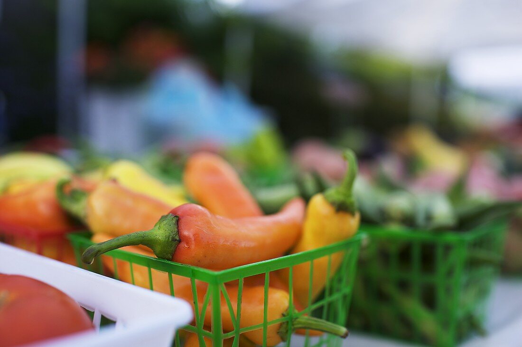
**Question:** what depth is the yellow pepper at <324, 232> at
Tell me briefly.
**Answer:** That's 38.7 centimeters.

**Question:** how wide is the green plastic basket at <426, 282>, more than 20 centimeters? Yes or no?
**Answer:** No

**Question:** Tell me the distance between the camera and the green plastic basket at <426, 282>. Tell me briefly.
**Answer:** Roughly 46.9 centimeters from the viewpoint.

